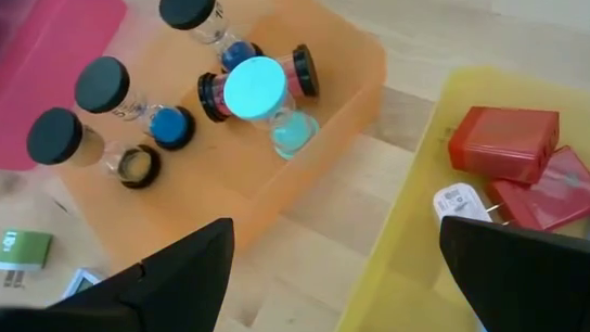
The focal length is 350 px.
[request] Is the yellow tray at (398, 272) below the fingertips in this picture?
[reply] yes
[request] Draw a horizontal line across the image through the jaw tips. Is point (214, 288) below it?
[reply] yes
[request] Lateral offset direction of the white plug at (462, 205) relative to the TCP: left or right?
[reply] right
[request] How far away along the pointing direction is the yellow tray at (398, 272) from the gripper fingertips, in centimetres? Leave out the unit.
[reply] 12.7
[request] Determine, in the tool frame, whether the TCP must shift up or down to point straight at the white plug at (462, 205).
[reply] down
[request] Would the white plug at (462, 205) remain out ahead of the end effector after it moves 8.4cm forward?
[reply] yes
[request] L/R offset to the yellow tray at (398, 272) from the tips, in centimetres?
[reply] 5.8 to the right
